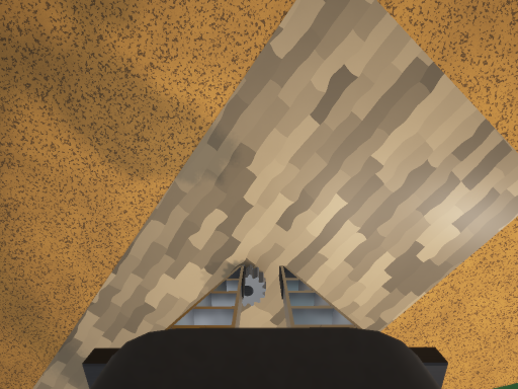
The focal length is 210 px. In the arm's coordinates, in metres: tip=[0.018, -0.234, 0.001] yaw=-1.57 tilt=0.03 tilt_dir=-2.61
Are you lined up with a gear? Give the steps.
Gear: at (255, 284)
Where the gripper would land: (260, 215)
Gap right in the picture: about -0.006 m
Gap up in the picture: about -0.071 m
Picture right, in the arm's axes = (cos(yaw), sin(yaw)) = (cos(-1.57), sin(-1.57)) = (0.001, -1.000)
Picture up, in the arm's axes = (-sin(yaw), cos(yaw)) = (1.000, 0.001)
Move = gap right * picture right + gap up * picture up = -0.006 * (0.001, -1.000) + (-0.071) * (1.000, 0.001) = (-0.071, 0.006) m
New position = tip + move = (0.018, -0.234) + (-0.071, 0.006) = (-0.053, -0.228) m
Length of the move = sqrt((-0.071)^2 + 0.006^2) = 0.071 m
Lined up (within 0.02 m)? 0.071 >= 0.02, so no
